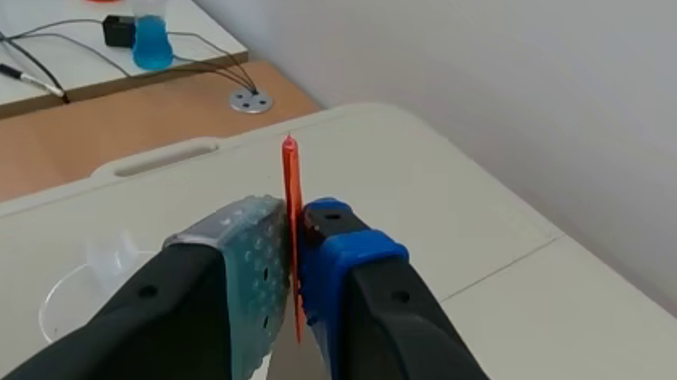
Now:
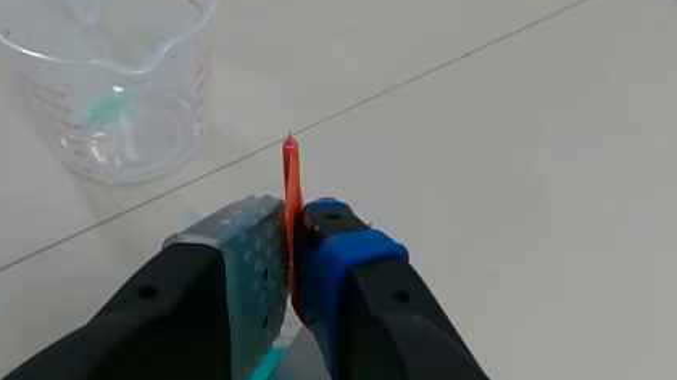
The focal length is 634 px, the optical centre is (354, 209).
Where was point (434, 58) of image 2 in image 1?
hidden
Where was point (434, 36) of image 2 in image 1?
hidden
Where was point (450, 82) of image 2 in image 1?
hidden
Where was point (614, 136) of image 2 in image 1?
out of view
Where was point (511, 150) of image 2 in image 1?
out of view
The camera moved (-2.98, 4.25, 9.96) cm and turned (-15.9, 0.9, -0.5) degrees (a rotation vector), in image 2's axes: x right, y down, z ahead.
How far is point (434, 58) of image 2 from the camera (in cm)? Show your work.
Same point in image 1: hidden, so can't triangulate
Estimated depth ~ 39.7 cm
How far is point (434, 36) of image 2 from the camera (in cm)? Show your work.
Same point in image 1: hidden, so can't triangulate
Estimated depth ~ 40.9 cm
